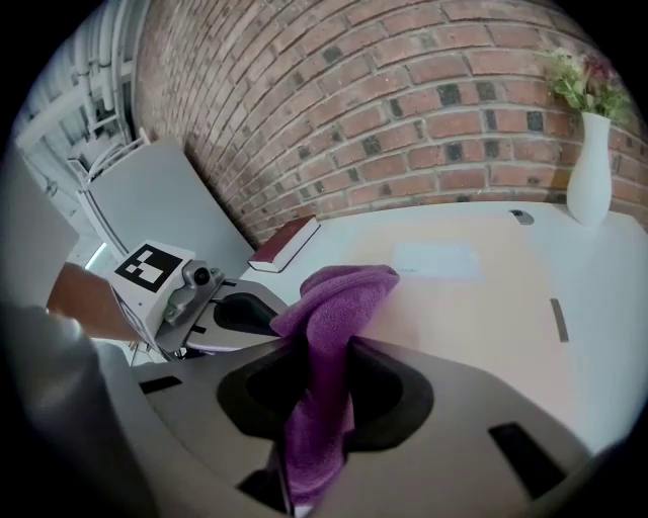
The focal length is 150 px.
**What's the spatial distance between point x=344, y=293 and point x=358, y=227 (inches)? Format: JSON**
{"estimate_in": 12.8}

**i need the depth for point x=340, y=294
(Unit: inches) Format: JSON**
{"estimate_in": 4.1}

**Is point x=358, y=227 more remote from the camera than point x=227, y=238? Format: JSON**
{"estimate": false}

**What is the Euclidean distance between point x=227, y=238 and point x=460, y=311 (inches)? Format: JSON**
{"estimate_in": 37.9}

